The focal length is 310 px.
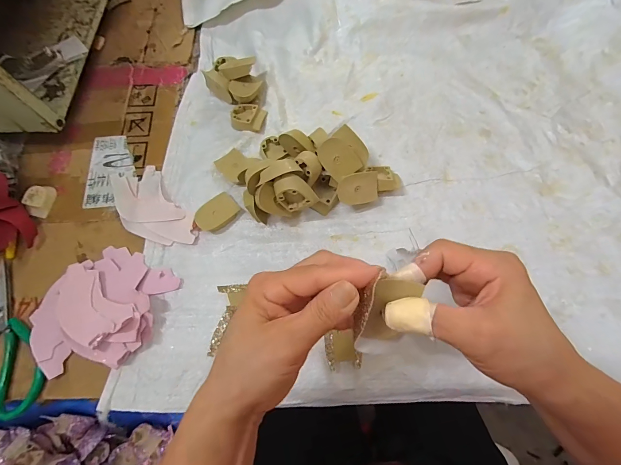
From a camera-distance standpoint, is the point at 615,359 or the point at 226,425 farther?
the point at 615,359

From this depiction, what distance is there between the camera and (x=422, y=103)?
0.480 meters

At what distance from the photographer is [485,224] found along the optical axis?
407mm

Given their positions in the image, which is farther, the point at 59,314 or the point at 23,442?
the point at 23,442

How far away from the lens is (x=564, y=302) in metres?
0.366

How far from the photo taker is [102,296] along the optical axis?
0.373 m

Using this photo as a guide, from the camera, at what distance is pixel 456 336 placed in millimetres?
187

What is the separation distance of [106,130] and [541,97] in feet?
2.200

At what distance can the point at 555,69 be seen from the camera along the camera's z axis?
0.487 m

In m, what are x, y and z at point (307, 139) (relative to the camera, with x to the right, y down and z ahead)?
(-0.004, -0.124, 0.407)

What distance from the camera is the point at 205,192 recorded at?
1.447ft

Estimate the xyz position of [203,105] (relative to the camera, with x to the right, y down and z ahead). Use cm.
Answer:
(-17.2, -20.6, 49.1)

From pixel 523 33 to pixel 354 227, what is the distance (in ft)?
1.489

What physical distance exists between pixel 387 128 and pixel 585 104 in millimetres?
306

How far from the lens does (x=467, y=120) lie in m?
0.465

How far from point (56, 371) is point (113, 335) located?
0.079 meters

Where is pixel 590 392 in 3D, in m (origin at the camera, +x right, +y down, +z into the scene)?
(0.163, 0.093, 0.183)

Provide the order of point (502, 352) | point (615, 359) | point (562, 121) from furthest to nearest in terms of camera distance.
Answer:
point (562, 121) → point (615, 359) → point (502, 352)

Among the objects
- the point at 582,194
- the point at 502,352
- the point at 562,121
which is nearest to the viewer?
the point at 502,352

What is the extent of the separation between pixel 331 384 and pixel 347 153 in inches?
10.68

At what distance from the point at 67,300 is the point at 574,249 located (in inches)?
24.30

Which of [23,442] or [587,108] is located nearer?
[23,442]

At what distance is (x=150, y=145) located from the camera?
0.470 m
